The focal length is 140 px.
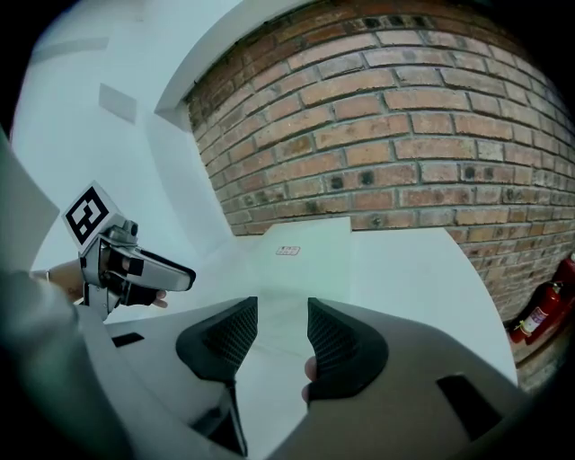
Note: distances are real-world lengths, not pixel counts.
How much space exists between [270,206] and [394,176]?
376 millimetres

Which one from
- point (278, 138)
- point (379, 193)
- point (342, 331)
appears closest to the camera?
point (342, 331)

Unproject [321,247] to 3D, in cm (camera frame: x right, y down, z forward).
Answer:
(6.5, 3.5, 25.3)

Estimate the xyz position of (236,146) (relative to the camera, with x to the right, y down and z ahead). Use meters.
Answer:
(-0.172, -0.281, 0.405)

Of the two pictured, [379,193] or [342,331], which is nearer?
[342,331]

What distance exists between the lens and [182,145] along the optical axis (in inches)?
16.84

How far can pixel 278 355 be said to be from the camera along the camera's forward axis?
15.4 cm

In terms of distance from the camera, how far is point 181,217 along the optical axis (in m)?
0.450

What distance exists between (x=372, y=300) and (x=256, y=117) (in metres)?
0.546

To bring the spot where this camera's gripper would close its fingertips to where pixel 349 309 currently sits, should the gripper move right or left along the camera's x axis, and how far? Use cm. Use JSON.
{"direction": "right", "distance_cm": 5.0}

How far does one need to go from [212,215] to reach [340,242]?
0.536 m

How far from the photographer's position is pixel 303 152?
0.335m

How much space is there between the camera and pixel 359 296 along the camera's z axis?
234mm

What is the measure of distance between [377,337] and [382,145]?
36.2 centimetres

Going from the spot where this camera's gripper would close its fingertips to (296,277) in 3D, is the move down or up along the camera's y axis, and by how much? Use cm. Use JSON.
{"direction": "down", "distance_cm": 2.3}

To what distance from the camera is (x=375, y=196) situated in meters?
0.307

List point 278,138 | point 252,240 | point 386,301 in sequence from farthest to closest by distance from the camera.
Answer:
1. point 252,240
2. point 278,138
3. point 386,301

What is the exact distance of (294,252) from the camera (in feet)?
0.877

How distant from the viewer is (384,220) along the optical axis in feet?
1.060

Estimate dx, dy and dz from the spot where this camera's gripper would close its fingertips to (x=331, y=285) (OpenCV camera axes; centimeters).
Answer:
(7.0, 2.6, 7.2)

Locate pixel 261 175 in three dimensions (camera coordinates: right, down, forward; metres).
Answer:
(-0.083, -0.175, 0.421)

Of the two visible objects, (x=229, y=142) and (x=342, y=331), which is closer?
(x=342, y=331)

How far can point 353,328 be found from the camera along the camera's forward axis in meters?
0.058

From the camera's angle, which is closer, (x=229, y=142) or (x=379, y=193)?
(x=379, y=193)

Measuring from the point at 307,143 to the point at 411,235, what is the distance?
36.2cm

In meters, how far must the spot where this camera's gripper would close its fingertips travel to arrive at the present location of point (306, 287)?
0.094

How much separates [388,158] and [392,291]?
0.956 ft
